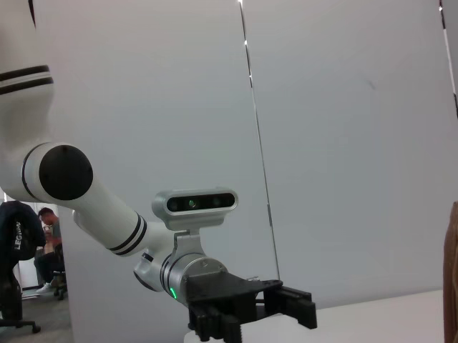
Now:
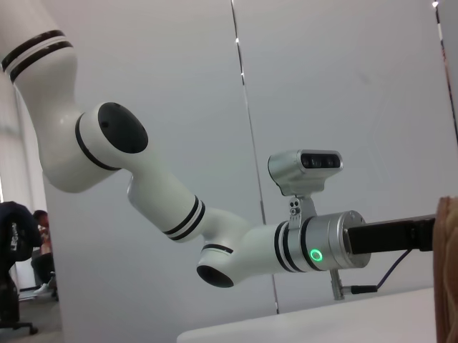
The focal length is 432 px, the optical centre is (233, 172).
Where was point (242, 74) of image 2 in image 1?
[250, 77]
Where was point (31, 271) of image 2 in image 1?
[34, 270]
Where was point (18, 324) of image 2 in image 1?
[21, 322]
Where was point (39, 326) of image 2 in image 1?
[41, 325]
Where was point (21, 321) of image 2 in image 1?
[23, 319]
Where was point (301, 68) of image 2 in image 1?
[309, 71]
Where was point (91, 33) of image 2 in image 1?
[103, 36]
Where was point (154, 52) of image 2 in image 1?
[164, 55]
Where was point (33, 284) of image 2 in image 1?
[36, 283]
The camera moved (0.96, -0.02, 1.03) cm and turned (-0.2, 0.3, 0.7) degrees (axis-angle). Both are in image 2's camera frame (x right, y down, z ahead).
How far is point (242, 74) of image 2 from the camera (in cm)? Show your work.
Match in image 1: (250, 77)
Lens distortion: small
With the camera's turn undone = (250, 77) rotated by (0.2, -0.3, -0.7) degrees = (247, 75)
Parallax in x = 247 − 242 = 5 px, too small to triangulate
Estimated depth ≈ 84.4 cm
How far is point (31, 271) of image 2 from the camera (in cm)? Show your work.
Match in image 1: (34, 270)
Lens distortion: small
With the camera's turn undone = (34, 270) rotated by (0.2, -0.3, -0.7) degrees = (33, 271)
Parallax in x = 33 − 31 = 2 px, too small to triangulate
Estimated depth ≈ 445.7 cm
